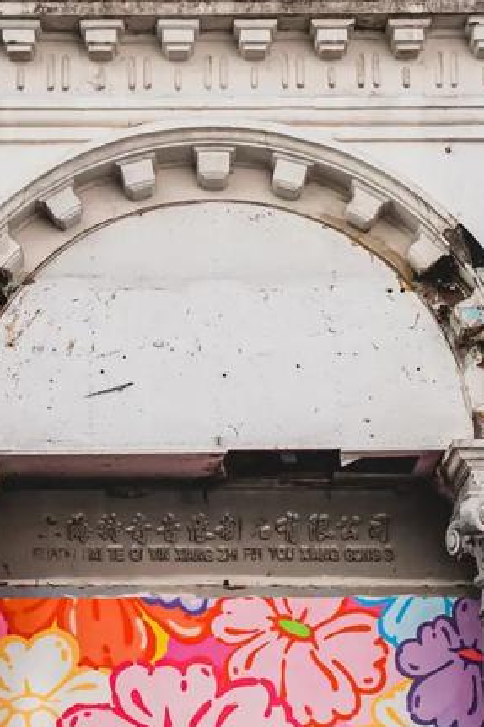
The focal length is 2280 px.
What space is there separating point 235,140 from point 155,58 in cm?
50

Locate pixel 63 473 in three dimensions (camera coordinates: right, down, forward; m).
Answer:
(-0.72, 0.44, 9.21)

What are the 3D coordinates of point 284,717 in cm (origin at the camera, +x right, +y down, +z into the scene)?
(17, 143, 916)

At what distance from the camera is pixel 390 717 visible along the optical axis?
9173 millimetres

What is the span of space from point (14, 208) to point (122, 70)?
30.1 inches

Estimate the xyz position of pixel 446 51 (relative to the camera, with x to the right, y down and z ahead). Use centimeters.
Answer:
(83, -127, 946)

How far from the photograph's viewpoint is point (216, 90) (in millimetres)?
9392

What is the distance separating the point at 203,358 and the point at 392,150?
1.15 meters

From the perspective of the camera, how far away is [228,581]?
9.37 meters

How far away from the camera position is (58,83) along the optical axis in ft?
30.7

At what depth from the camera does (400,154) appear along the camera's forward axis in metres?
9.35

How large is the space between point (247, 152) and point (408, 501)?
159 cm

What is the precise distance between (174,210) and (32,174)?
23.9 inches

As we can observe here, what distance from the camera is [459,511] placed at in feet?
29.6

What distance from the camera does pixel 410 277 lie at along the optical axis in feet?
30.5

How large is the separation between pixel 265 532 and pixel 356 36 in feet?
6.77

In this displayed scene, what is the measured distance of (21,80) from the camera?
9.37 m

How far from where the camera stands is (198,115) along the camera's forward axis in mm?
9295
